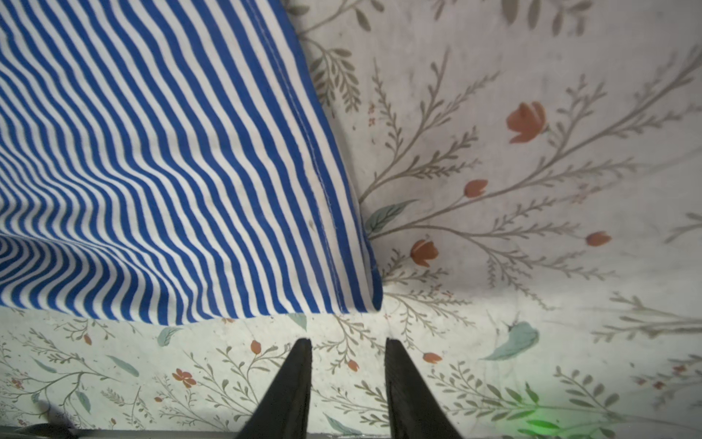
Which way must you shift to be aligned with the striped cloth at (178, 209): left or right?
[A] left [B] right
[A] left

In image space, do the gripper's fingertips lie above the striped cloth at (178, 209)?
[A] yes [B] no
[B] no

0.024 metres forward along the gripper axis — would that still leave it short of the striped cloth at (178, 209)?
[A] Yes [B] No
[A] Yes

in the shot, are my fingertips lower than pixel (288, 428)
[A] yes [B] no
[B] no

